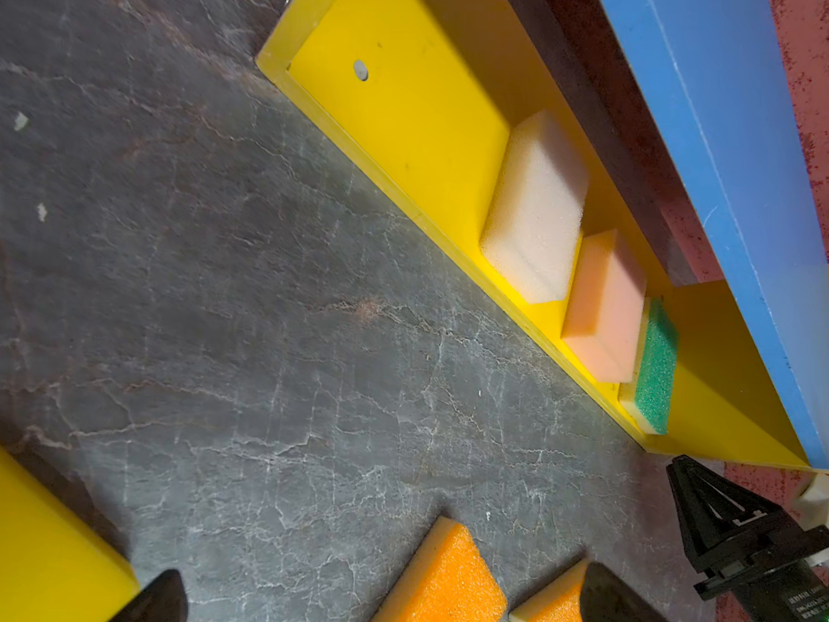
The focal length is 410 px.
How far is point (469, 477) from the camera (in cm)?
27.9
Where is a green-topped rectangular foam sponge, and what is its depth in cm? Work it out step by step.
Position in the image: (645, 396)
Edge pixels: (640, 429), (658, 300)
Size in the image = √((658 - 640)² + (429 - 300)²) = 130 px
Physical size ≈ 12.6 cm
Depth = focal length · physical size / size in the image = 410 · 12.6 / 130 = 39.7 cm
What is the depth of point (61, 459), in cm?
14.5
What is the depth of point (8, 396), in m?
0.137
